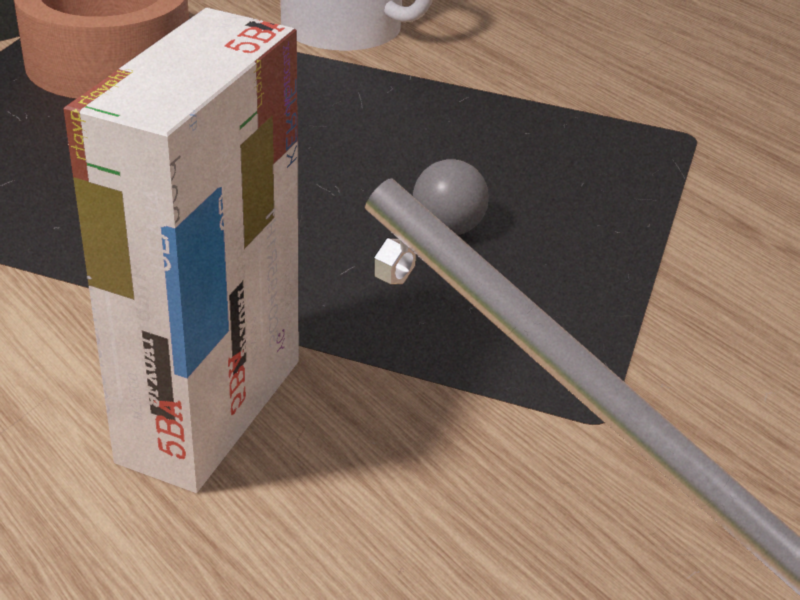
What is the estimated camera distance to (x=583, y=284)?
1.928ft

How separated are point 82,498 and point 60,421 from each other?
0.047m

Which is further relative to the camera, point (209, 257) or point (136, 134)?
point (209, 257)

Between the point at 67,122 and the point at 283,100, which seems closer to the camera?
the point at 67,122

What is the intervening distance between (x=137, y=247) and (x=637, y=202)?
341 millimetres

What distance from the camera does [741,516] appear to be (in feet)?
0.798

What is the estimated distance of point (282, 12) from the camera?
80.3cm

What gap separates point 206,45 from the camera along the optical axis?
16.32 inches

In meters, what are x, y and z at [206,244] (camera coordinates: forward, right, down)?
(0.410, -0.068, -0.020)

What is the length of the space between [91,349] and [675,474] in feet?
1.136

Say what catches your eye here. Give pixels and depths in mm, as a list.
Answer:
- nut (394, 262): 273 mm
- ball (453, 194): 589 mm

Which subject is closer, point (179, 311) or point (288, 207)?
point (179, 311)

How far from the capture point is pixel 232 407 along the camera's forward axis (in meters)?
0.472

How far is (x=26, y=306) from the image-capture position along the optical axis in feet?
1.812

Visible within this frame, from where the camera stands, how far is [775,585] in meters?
0.441

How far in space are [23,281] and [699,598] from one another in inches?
13.65

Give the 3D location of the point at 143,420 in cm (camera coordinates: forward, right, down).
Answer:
(45.0, -10.0, 4.7)

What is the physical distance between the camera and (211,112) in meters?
0.386
